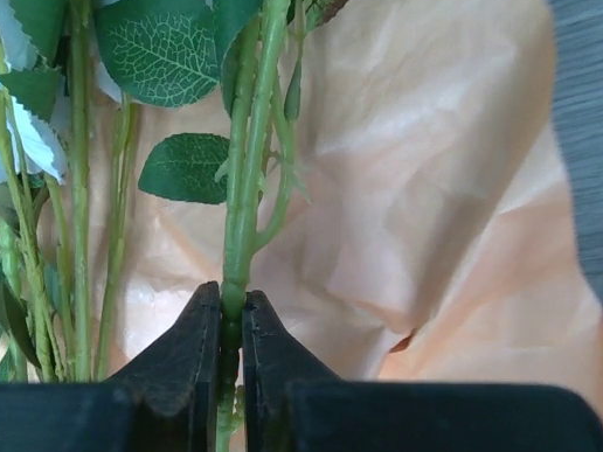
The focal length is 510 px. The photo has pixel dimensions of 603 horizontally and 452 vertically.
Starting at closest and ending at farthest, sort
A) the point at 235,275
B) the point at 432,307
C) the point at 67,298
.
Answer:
1. the point at 235,275
2. the point at 432,307
3. the point at 67,298

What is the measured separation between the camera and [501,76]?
0.450 feet

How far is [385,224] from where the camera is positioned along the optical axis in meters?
0.150

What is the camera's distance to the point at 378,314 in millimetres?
146

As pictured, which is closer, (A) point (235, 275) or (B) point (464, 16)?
(A) point (235, 275)

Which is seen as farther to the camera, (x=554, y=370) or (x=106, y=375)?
(x=106, y=375)

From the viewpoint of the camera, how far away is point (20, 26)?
0.119m

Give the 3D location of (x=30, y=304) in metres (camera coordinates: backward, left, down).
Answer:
(-0.162, 0.092, 0.027)

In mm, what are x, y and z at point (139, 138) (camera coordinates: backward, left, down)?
(-161, 53, -29)

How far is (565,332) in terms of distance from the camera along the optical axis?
0.144m

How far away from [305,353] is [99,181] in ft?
0.343

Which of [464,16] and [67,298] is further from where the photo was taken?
[67,298]

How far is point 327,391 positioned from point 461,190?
0.380 ft

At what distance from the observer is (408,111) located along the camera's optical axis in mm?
146

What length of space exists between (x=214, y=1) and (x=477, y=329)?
0.358 feet

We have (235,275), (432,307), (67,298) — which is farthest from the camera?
(67,298)

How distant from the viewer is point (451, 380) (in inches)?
5.91

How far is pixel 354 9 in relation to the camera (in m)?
0.152

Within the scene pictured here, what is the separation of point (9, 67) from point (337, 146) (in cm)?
9.1

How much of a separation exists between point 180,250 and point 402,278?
7.4 centimetres

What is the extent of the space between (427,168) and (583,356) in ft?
0.213

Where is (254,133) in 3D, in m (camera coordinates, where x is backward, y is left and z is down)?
(-0.116, 0.011, -0.021)

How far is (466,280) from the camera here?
0.134 m
